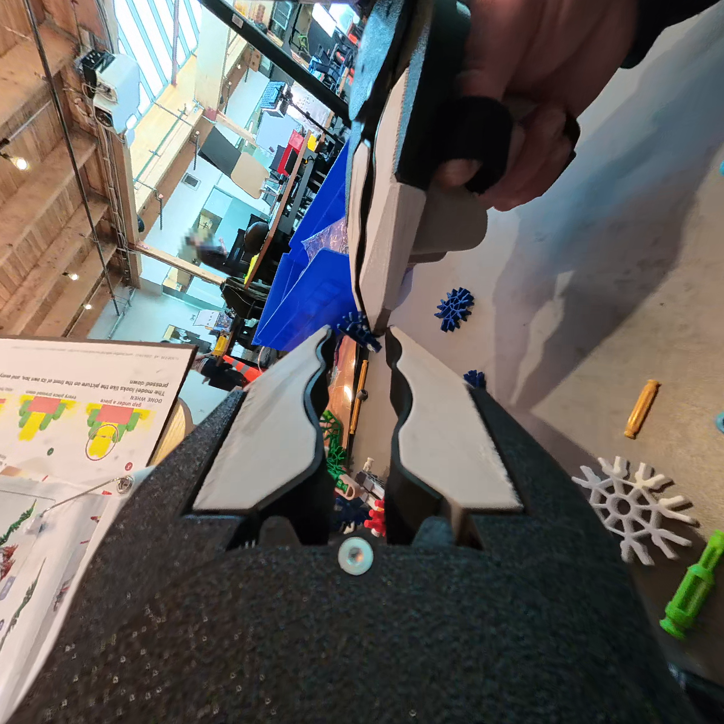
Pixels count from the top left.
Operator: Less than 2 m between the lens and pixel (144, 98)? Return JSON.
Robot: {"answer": false}
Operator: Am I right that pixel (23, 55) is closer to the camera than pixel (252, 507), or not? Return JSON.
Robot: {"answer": false}
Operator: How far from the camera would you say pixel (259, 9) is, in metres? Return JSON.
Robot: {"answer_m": 4.523}
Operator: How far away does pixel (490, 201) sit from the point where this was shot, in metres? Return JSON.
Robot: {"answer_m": 0.166}
